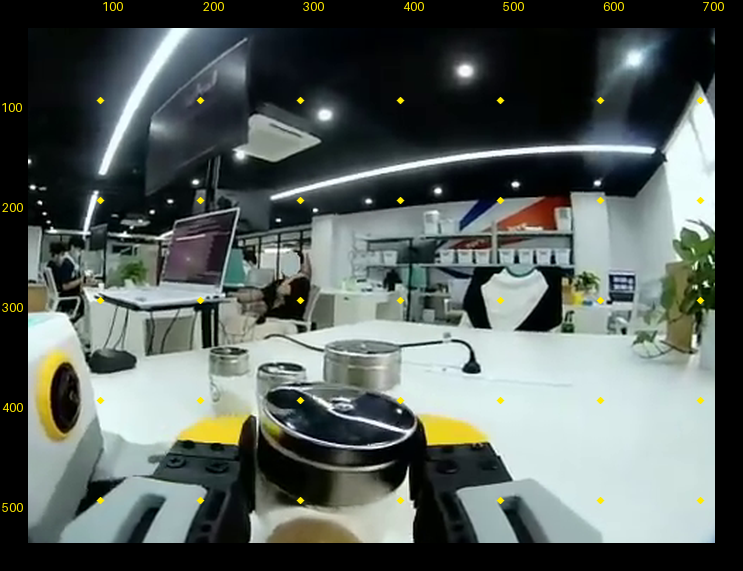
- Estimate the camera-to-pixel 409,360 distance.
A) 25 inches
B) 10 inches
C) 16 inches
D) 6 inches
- A
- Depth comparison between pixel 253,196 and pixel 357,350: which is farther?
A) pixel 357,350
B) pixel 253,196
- B
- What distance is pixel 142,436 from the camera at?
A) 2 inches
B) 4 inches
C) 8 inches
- C
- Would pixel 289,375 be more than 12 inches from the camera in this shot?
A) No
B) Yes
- A
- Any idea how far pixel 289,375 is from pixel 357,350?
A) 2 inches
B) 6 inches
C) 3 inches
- C
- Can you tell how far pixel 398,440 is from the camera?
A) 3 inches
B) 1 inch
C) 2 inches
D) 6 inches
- A
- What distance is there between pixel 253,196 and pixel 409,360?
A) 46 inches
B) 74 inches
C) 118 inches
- B
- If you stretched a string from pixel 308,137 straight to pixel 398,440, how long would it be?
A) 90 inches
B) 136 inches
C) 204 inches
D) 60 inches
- B
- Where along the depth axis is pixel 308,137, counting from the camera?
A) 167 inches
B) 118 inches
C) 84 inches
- B
